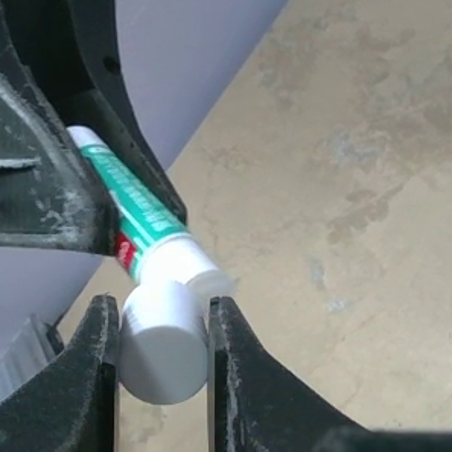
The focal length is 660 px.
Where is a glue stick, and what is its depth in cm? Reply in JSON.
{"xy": [160, 253], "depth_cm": 15.9}
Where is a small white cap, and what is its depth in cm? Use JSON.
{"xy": [165, 335], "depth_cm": 13.4}
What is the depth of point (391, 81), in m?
0.58
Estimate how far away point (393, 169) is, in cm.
54.0
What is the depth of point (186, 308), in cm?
14.1
